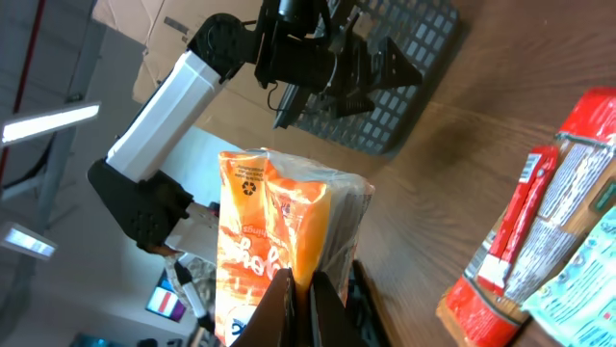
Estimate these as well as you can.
The estimated depth of the spot at (171,327) from the camera is 4.262 m.
The direct distance between the spot at (171,327) and the spot at (96,79) works out to 3.341 m.
From the spot at (561,172) to the spot at (214,249) it is 0.427 m.
In camera coordinates, the spot at (561,172) has a depth of 0.296 m.
Depth-wise, of the spot at (96,79) and the spot at (192,118), the nearer is the spot at (192,118).
From where the picture was taken, the spot at (214,249) is about 0.457 m away.
Of the spot at (605,263) and the spot at (59,90), the one farther from the camera is the spot at (59,90).
Going straight from the spot at (192,118) to the spot at (605,263) covers 0.443 m.
